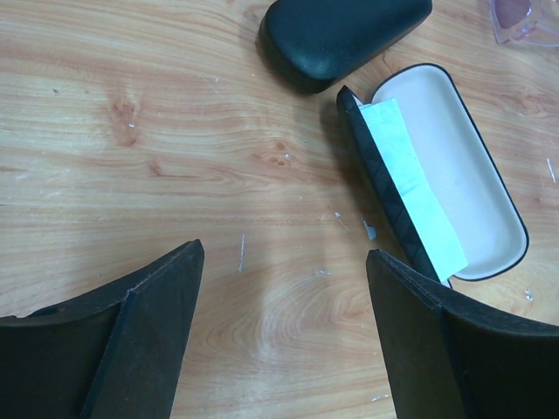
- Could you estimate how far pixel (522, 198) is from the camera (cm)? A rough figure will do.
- Around 32 centimetres.
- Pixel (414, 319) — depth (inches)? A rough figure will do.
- Maybe 4 inches.
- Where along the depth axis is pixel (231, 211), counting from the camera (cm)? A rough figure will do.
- Somewhere near 20 centimetres.
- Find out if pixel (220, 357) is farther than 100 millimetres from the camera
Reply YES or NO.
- YES
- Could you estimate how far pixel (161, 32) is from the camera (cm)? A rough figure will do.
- Looks like 20 centimetres.
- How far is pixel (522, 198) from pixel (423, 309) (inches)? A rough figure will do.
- The distance is about 12 inches.
